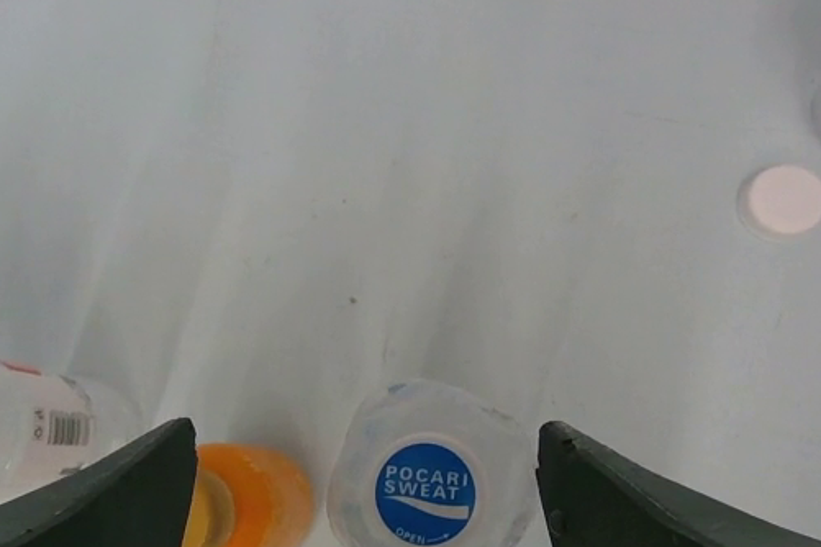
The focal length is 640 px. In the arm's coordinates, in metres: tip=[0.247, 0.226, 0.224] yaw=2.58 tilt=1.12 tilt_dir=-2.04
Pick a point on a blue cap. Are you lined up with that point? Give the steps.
Blue cap: pixel (425, 492)
Spot straight below the gripper: (373, 440)
Gap right in the picture ≈ 0.013 m
Gap up in the picture ≈ -0.013 m
Picture right, in the arm's axes = (cos(yaw), sin(yaw)) = (cos(2.58), sin(2.58)) = (-0.846, 0.533)
Picture up, in the arm's axes = (-sin(yaw), cos(yaw)) = (-0.533, -0.846)
Move = gap right × picture right + gap up × picture up = 0.013 × (-0.846, 0.533) + (-0.013) × (-0.533, -0.846) = (-0.004, 0.018) m
Target = tip + move = (0.247, 0.226) + (-0.004, 0.018) = (0.243, 0.244) m
Length of the move = √((-0.004)² + 0.018²) = 0.018 m
Lined up (within 0.02 m)? 0.018 < 0.02, so yes
